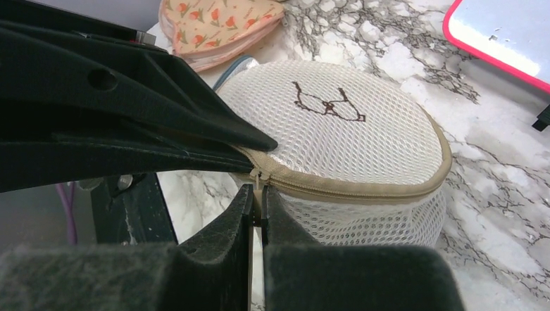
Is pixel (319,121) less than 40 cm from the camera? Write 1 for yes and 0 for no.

1

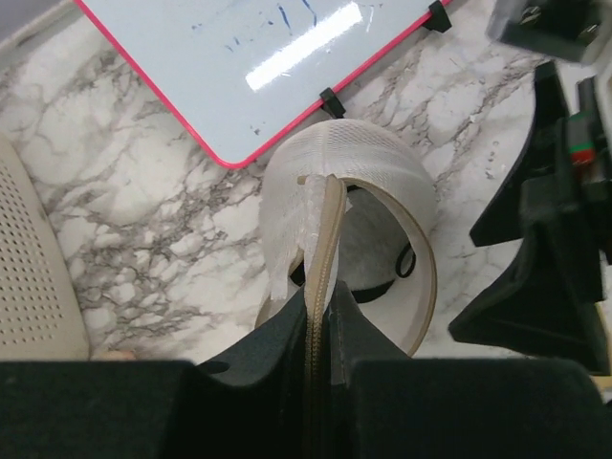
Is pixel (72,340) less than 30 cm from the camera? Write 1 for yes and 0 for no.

0

